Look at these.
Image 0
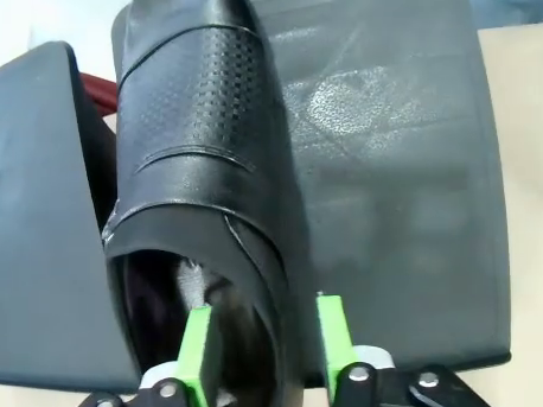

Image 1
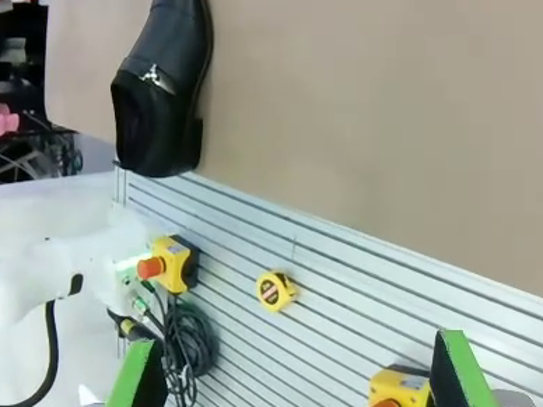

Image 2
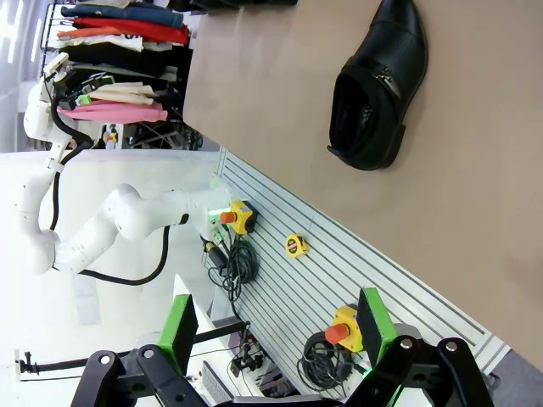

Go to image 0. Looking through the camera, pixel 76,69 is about 10.1 inches away.
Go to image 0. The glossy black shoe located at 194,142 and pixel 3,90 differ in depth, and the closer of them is the glossy black shoe located at 194,142.
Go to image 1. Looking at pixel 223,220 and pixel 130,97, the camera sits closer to pixel 130,97.
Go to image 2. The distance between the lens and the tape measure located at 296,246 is 30.8 inches.
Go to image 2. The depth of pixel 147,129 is 136.5 inches.
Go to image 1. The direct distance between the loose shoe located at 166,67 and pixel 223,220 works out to 13.1 inches.
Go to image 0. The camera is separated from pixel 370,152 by 8.7 inches.
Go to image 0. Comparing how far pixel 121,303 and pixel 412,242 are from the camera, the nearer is pixel 121,303.
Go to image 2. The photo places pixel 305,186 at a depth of 22.4 inches.
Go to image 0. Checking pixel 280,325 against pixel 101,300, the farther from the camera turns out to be pixel 101,300.
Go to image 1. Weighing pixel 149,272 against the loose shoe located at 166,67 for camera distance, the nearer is the loose shoe located at 166,67.
